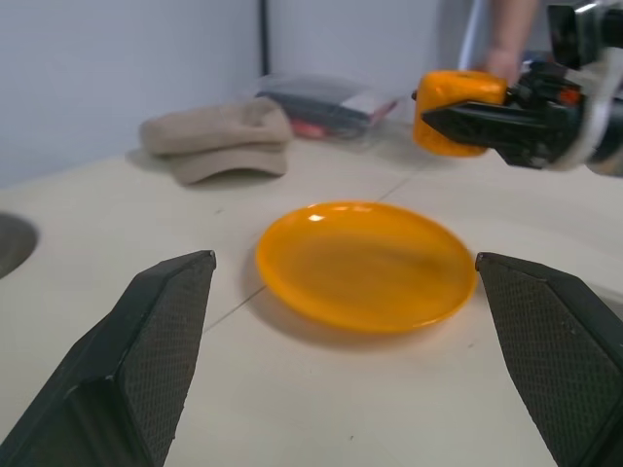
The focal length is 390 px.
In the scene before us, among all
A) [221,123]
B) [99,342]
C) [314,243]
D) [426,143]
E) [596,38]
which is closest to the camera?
[99,342]

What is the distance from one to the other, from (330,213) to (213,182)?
0.177m

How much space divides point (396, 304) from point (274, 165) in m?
0.281

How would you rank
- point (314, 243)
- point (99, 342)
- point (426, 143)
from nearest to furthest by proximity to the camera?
point (99, 342), point (426, 143), point (314, 243)

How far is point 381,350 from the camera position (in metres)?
0.272

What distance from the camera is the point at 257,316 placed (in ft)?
0.978

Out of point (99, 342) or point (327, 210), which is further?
point (327, 210)

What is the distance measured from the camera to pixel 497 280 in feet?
0.299

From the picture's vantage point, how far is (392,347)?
0.900ft

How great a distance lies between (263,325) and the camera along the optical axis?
29.1 centimetres

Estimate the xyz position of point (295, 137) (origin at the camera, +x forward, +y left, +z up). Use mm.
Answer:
(668, 31, 167)

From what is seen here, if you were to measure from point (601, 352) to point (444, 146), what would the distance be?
0.261 m

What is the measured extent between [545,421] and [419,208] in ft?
1.309

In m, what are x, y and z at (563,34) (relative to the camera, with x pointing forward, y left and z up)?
(0.235, -0.154, 0.123)

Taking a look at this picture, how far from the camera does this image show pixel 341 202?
426mm

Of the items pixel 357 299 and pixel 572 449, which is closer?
pixel 572 449

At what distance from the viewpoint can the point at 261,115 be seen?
0.554 m

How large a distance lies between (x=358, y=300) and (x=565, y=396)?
0.797 feet

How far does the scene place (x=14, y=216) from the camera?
1.293 feet

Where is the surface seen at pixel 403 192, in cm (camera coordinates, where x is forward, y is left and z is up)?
(49.8, -11.6, 5.4)

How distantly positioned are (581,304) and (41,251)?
42.5 cm

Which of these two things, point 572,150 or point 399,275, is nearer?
point 572,150

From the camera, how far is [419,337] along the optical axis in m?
0.283
